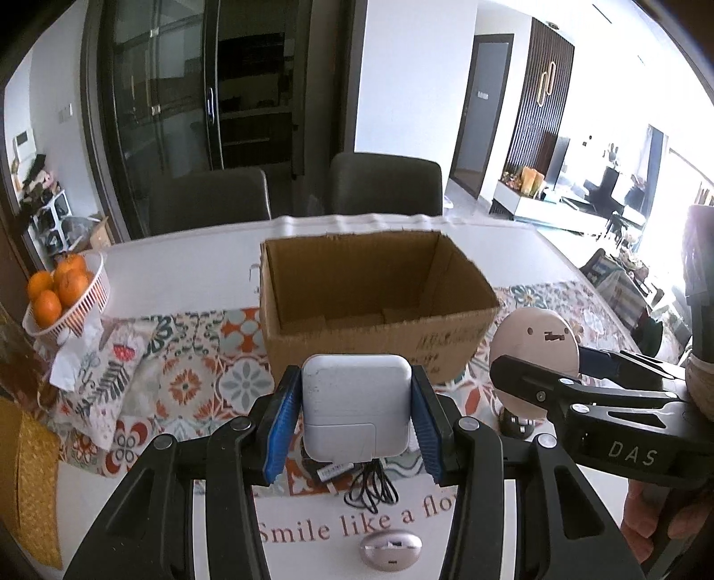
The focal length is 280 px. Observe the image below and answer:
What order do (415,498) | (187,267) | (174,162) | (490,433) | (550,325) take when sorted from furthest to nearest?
(174,162)
(187,267)
(415,498)
(550,325)
(490,433)

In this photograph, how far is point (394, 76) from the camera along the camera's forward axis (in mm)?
1008

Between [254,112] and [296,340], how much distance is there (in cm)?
327.3

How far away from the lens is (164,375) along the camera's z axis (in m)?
0.323

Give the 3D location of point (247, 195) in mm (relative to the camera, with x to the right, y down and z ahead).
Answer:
(-275, -279, 631)

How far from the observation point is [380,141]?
127.3 centimetres

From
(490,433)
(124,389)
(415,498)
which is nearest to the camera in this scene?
(490,433)

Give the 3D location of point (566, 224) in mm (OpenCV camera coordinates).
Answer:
(2448, -913, 2360)

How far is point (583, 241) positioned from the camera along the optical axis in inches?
95.26

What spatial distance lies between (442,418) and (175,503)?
0.086m

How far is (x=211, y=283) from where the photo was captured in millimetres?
466

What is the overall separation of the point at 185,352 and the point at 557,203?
10.630 feet

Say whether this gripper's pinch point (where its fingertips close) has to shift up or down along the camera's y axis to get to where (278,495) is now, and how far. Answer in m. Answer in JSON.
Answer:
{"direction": "down", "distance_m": 0.177}

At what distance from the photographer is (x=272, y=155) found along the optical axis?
112.80 inches

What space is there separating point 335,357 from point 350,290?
0.871 ft

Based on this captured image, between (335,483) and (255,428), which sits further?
(335,483)

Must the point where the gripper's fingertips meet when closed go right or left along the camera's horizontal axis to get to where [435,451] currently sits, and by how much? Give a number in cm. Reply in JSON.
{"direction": "right", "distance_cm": 2.5}

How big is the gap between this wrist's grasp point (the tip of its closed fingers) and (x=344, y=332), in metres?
0.088

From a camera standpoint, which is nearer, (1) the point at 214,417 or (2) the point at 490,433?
(2) the point at 490,433

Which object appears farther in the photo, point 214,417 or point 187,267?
point 187,267

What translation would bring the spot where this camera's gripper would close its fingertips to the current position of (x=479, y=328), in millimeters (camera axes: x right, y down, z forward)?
(130, -9, 131)

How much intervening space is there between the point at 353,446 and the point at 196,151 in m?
1.665

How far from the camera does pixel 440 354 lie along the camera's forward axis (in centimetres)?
28.0

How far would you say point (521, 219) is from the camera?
224.5 cm

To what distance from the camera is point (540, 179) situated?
6.502 feet

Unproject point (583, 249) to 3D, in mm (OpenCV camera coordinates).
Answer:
(2609, -612, 2260)

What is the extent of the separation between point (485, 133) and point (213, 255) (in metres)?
3.558
